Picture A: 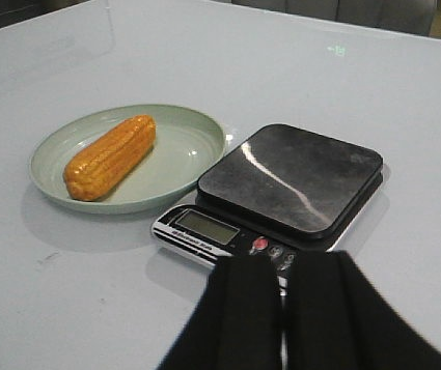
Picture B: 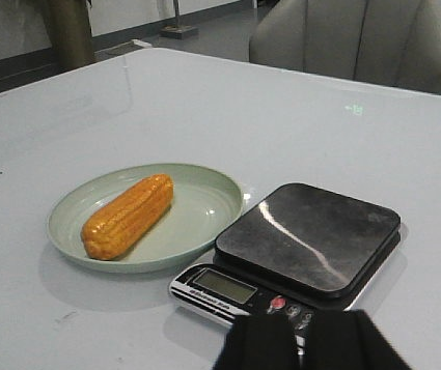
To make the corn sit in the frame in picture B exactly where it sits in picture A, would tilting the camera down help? Yes.
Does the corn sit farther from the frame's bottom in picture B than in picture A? No.
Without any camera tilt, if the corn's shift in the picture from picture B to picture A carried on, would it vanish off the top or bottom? Top.
